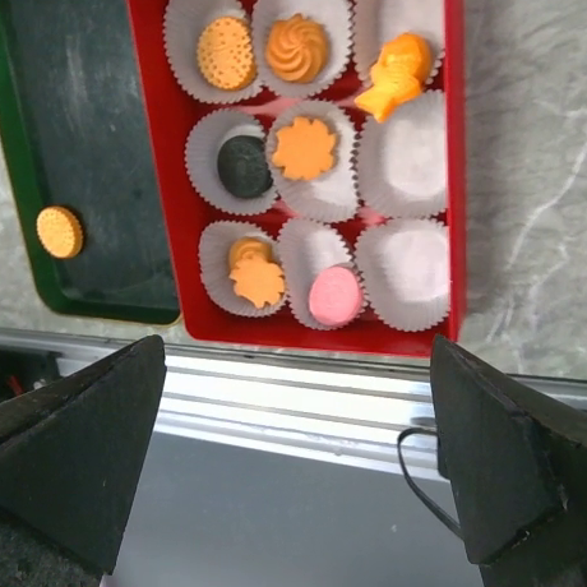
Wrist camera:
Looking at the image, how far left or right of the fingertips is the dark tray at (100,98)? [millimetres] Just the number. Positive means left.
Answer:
175
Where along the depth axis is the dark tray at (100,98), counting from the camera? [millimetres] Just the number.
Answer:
417
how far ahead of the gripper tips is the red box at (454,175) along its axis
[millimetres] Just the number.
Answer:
155
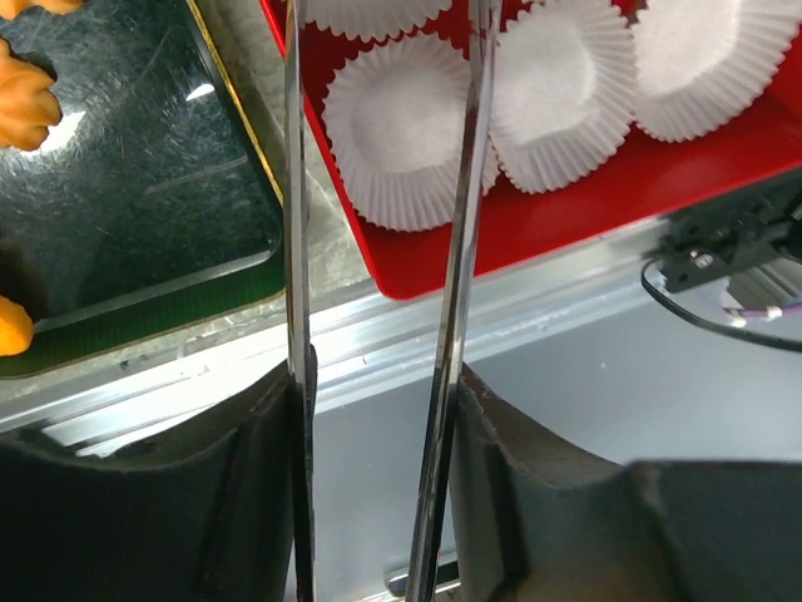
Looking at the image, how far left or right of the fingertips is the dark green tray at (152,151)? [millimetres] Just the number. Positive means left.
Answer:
98
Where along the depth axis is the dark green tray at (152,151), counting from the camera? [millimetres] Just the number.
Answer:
202
